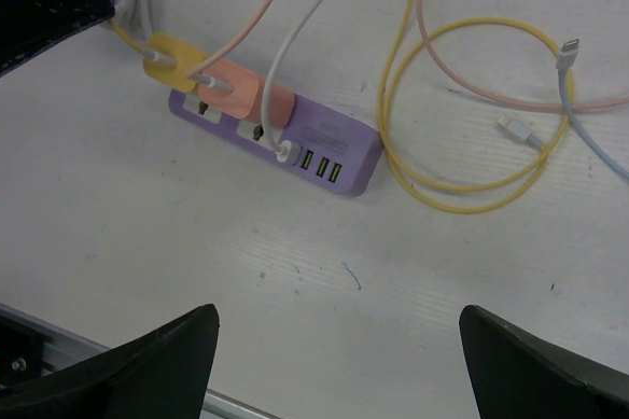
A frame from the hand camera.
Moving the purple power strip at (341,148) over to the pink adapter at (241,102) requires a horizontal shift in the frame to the left.
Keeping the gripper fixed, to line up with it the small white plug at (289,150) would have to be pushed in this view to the right.
